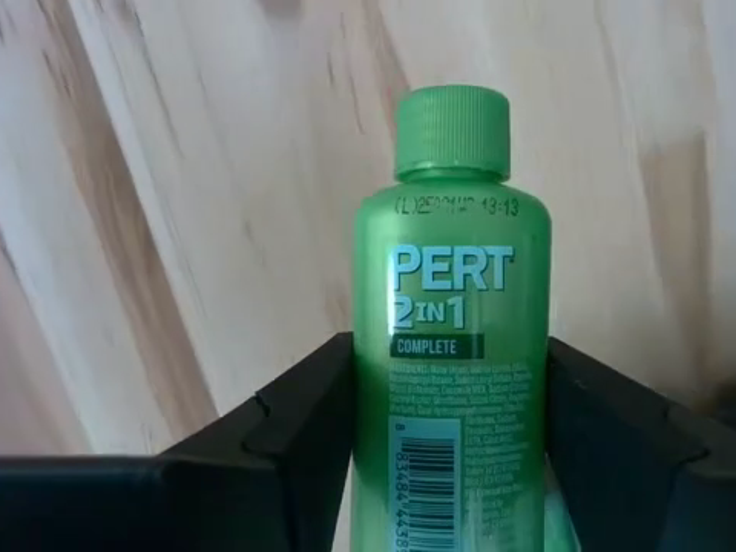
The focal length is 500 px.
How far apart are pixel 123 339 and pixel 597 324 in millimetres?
180

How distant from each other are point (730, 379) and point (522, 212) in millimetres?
185

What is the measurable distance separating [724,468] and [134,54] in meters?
0.189

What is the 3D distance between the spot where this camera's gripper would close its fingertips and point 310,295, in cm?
8.4

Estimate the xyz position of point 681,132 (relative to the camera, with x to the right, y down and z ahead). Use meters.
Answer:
(0.128, -0.058, 0.193)

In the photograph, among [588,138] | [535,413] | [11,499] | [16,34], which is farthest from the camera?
[588,138]

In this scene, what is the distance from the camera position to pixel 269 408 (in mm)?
72

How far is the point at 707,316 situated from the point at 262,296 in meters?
0.185

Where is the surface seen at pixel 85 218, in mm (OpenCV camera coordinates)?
(-94, -19, 171)

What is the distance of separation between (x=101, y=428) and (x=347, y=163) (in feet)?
0.418

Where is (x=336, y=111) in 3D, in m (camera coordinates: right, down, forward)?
(-0.011, -0.058, 0.177)

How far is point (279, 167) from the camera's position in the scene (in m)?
0.177

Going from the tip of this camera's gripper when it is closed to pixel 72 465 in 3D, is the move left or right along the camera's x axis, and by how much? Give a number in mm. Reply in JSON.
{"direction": "left", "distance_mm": 38}

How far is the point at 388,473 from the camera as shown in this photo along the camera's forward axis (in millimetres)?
91

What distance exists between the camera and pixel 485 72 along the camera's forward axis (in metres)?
0.181

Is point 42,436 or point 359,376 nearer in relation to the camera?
point 359,376

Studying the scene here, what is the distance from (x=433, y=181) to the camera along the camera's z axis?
0.308ft

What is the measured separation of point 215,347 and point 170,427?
1.30 inches

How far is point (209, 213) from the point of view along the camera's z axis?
0.576ft

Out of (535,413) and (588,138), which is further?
(588,138)

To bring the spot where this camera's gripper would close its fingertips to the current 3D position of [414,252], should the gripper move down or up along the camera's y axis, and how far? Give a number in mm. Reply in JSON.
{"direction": "up", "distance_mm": 24}

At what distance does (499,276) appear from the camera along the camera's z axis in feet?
0.291

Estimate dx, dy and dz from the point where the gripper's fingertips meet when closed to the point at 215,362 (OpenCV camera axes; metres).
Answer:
(-0.072, 0.011, 0.073)

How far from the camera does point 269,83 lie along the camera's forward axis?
0.568ft

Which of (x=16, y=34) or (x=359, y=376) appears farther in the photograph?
(x=16, y=34)

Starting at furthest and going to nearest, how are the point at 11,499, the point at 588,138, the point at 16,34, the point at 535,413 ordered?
the point at 588,138, the point at 16,34, the point at 535,413, the point at 11,499

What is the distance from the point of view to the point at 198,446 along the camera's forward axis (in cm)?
6.2
